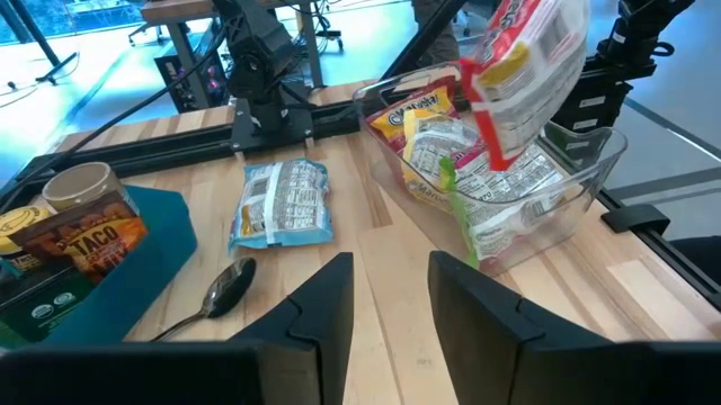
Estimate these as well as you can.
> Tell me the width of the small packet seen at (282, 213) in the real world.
9.8 cm
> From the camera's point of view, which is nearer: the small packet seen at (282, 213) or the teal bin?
the teal bin
